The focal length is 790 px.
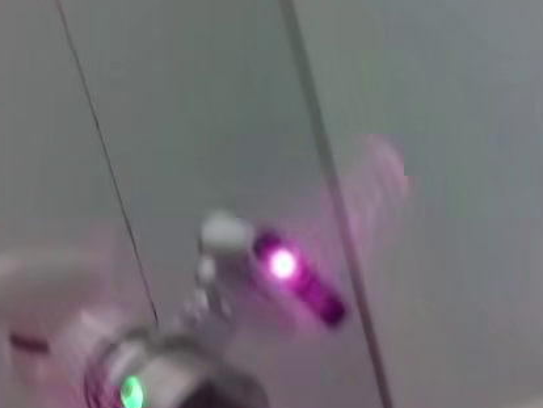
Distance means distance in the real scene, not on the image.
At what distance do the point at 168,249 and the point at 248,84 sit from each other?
304 mm

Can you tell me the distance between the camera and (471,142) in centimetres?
72.3

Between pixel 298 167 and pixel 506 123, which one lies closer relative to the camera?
pixel 506 123

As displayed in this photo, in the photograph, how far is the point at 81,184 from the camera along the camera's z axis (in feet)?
4.29

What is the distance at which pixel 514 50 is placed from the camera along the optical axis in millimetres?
608

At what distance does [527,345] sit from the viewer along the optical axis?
2.423 feet

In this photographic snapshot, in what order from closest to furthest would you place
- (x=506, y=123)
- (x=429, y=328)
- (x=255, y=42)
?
1. (x=506, y=123)
2. (x=429, y=328)
3. (x=255, y=42)

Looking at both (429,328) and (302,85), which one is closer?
(429,328)

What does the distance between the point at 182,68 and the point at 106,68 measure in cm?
11.7

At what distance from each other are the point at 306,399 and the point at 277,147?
437mm

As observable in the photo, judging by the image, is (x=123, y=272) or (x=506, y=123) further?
(x=123, y=272)

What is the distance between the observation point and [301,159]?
132.0 cm

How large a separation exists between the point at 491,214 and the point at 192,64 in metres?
0.69

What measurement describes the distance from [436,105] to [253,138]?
1.881 feet

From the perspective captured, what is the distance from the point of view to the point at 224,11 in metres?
1.27

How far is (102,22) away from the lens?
1.27m

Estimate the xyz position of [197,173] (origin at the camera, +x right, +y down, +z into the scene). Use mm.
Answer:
(-121, -50, 1317)

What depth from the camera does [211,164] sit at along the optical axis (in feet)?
4.32

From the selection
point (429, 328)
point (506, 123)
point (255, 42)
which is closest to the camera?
point (506, 123)

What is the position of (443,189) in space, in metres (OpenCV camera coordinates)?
(0.179, -0.015, 0.812)

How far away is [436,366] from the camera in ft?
3.26

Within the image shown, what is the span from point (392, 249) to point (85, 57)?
0.59 m

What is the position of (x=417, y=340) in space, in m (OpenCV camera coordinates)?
(0.191, 0.178, 1.028)
